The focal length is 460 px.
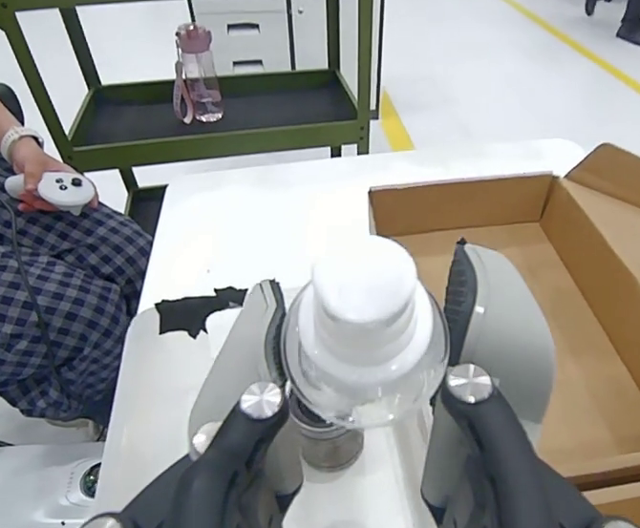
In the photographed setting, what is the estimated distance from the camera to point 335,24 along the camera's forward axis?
4.024ft

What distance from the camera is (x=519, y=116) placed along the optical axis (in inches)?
79.53

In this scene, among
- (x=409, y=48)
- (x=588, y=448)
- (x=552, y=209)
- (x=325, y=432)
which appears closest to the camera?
(x=325, y=432)

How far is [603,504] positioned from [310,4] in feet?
6.290

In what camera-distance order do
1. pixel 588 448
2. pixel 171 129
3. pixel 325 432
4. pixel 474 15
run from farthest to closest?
pixel 474 15 > pixel 171 129 > pixel 588 448 > pixel 325 432

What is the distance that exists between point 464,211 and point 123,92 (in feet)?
3.522

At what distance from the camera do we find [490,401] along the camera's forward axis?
0.269 ft

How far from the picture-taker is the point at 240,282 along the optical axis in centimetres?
50.6

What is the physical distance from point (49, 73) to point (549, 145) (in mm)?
2706

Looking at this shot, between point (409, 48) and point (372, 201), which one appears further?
point (409, 48)

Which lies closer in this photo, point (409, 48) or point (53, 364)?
point (53, 364)

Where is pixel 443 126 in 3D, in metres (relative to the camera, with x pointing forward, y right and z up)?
(1.966, 0.522, 0.602)

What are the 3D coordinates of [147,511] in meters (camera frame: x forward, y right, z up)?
(0.079, -0.030, -0.042)

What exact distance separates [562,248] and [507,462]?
1.525 feet

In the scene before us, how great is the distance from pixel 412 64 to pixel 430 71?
13.4cm

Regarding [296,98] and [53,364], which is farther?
[296,98]

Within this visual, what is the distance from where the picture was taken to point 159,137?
1120 millimetres

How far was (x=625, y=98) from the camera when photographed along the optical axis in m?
2.141

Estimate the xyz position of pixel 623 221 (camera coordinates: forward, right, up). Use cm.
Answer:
(44.8, 31.9, 4.7)

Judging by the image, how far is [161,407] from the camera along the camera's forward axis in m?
0.399

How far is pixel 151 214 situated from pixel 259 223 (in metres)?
0.880

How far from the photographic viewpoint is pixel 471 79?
7.642ft

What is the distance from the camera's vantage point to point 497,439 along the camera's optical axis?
0.245ft
